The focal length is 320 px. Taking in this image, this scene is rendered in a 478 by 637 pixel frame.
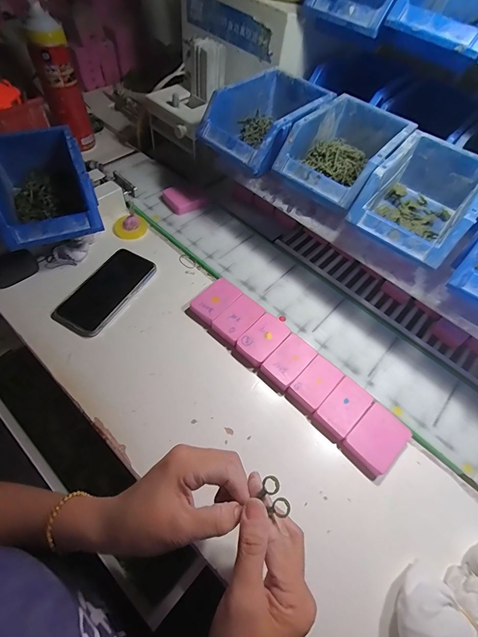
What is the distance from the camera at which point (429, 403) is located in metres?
0.423

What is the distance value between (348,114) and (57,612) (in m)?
0.660

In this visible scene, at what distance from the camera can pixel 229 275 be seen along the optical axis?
1.664 ft

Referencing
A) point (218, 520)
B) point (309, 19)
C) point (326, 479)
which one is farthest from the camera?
point (309, 19)

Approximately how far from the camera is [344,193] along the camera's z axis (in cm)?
41.0

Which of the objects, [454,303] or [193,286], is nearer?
[454,303]

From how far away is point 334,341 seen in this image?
0.462 meters

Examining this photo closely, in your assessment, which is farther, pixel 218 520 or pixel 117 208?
pixel 117 208

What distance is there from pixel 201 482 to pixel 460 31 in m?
0.558

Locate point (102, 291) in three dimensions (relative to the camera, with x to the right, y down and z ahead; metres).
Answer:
(-0.194, -0.039, 0.460)

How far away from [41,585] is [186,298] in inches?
13.41

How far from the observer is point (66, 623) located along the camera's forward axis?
0.760 feet

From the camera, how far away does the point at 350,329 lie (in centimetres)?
47.6

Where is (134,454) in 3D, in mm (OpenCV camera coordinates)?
(-119, 154, 367)

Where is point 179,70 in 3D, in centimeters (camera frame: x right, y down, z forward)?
(-10.9, -45.4, 59.0)

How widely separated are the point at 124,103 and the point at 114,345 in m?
0.643

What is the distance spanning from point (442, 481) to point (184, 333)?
1.206 feet

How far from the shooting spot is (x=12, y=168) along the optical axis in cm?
49.2

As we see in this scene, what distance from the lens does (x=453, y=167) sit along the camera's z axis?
17.36 inches

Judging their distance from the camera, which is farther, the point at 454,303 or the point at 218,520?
the point at 454,303

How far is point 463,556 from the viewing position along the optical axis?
1.117ft

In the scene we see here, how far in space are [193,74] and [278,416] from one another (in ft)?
1.895

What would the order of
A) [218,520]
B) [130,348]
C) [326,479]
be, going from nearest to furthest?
[218,520] < [326,479] < [130,348]
